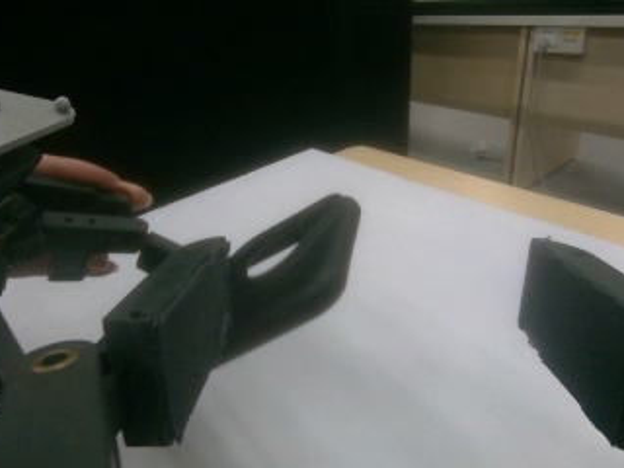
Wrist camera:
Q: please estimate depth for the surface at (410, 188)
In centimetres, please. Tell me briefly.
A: Estimated at 51.2cm.
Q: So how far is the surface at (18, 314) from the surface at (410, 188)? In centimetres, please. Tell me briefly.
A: My estimate is 42.0cm.
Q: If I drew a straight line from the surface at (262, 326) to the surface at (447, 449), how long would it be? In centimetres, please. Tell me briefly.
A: It comes to 15.4cm.
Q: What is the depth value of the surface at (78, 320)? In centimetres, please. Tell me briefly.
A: The camera is 37.3cm from the surface at (78, 320).
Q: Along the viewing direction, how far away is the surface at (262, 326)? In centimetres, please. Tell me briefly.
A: Roughly 14.5cm from the viewpoint.
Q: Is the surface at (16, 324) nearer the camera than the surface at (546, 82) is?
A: Yes
